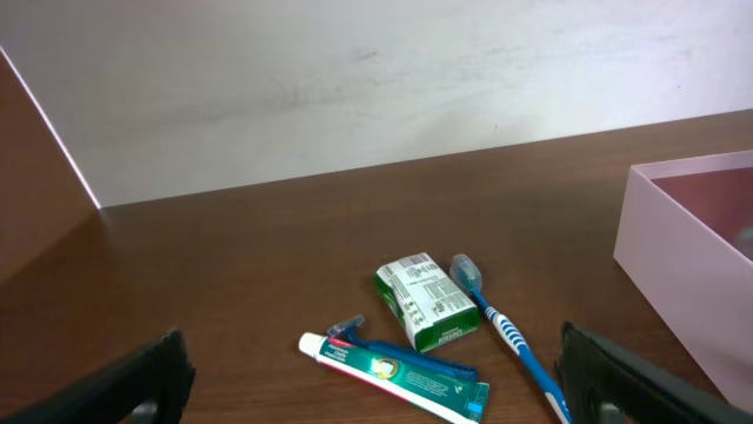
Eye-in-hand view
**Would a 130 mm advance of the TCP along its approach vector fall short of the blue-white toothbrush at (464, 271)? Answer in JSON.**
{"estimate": true}

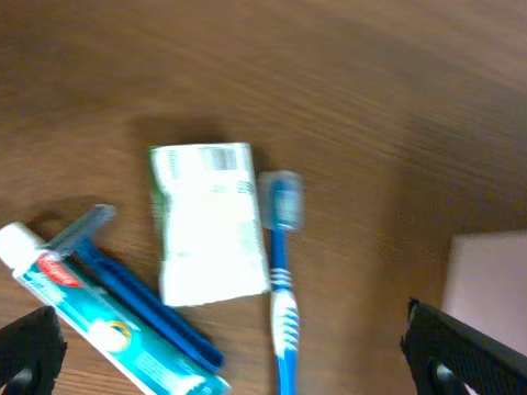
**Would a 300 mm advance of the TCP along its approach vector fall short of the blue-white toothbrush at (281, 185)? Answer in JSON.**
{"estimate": false}

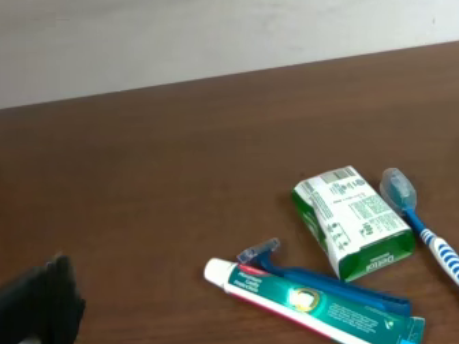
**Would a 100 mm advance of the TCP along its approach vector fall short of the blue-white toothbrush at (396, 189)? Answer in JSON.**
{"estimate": true}

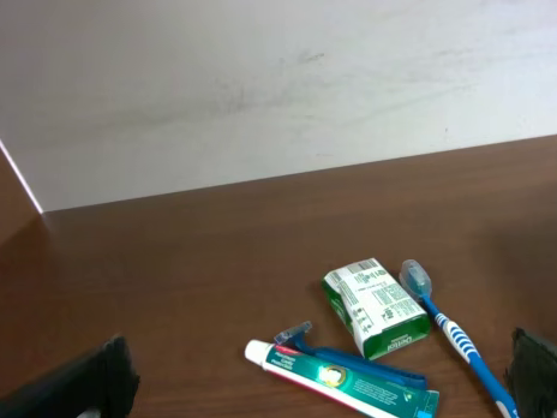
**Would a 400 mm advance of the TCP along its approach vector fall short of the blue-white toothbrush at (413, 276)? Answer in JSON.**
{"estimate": false}

